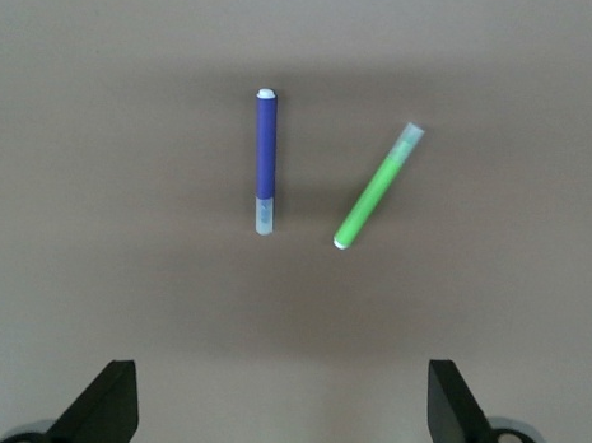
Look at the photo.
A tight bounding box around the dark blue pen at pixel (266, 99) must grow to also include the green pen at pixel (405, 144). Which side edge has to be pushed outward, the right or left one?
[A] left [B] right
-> B
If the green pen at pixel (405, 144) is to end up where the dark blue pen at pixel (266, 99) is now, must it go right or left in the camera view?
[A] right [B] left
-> B
